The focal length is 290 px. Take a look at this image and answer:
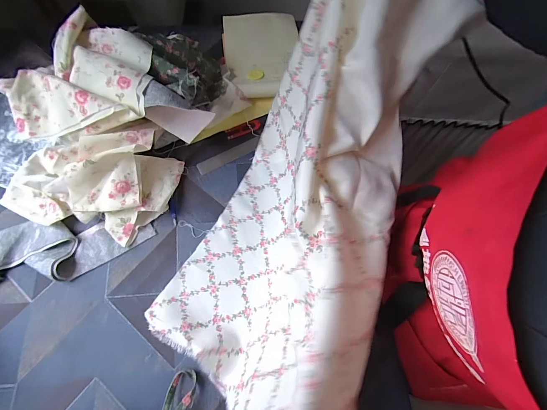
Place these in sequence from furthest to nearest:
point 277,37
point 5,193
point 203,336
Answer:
1. point 277,37
2. point 5,193
3. point 203,336

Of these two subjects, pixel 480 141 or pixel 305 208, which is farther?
pixel 480 141

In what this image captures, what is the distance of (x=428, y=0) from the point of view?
1.071ft

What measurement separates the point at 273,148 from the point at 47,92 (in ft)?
1.40

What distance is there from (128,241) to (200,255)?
135mm

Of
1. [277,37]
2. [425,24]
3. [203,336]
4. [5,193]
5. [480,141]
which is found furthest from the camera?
[480,141]

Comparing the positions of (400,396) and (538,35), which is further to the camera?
(400,396)

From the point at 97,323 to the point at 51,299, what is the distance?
9.2 cm

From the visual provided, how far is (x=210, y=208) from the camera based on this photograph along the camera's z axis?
0.57 metres

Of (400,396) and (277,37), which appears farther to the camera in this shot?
(277,37)

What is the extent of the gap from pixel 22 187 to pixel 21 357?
293mm

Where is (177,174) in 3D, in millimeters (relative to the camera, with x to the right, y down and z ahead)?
(-190, -60, 571)

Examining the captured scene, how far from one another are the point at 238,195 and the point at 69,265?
0.33m

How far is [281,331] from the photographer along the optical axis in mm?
421

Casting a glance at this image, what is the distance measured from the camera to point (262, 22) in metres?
0.72

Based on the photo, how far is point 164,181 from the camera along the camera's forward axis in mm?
557

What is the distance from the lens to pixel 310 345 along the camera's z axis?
313 mm

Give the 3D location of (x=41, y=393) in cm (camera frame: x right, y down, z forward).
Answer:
(-36.3, 29.5, 44.9)

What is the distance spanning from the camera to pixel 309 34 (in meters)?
0.42

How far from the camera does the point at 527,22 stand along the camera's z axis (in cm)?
34.2

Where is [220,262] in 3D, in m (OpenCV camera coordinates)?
(-0.099, 0.107, 0.532)

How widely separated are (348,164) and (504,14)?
249 mm

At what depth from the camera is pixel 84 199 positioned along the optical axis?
19.95 inches
